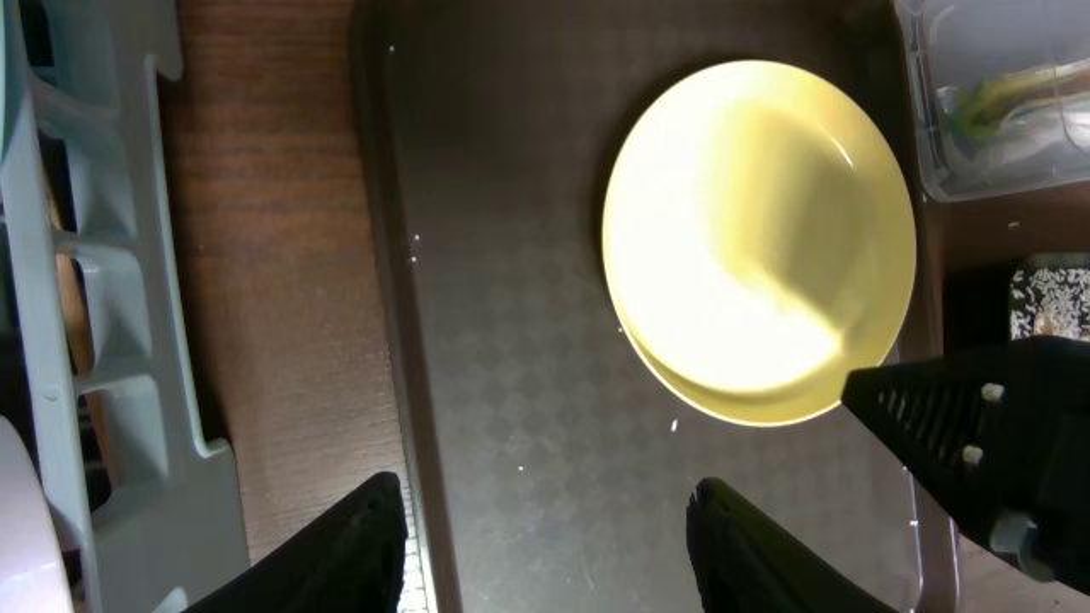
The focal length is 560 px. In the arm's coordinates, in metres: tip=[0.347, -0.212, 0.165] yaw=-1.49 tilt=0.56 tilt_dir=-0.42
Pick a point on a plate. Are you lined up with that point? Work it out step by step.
Plate: pixel (758, 227)
Where the gripper would land: (441, 390)
Gap right in the image: about 0.166 m
Gap up in the image: about 0.084 m
Image right, in the arm's axes = (cos(yaw), sin(yaw)) = (cos(-1.49), sin(-1.49)) = (0.081, -0.997)
Image up, in the arm's axes = (-sin(yaw), cos(yaw)) = (0.997, 0.081)
Move = gap right * image right + gap up * image up = 0.166 * (0.081, -0.997) + 0.084 * (0.997, 0.081) = (0.097, -0.159) m
New position = tip + move = (0.347, -0.212) + (0.097, -0.159) = (0.444, -0.371) m
Length of the move = sqrt(0.097^2 + (-0.159)^2) = 0.186 m
Lined up (within 0.02 m)? 0.186 >= 0.02, so no
